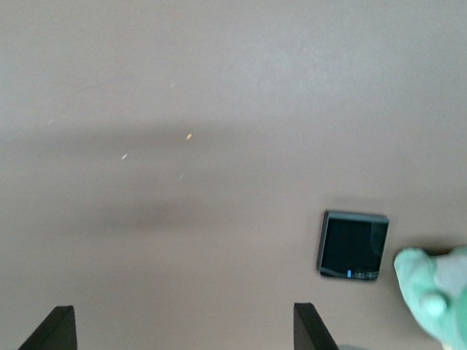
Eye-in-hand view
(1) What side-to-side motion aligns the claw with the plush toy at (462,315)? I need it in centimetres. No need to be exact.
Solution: right 24
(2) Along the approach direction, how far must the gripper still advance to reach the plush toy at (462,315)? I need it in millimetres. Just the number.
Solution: 153
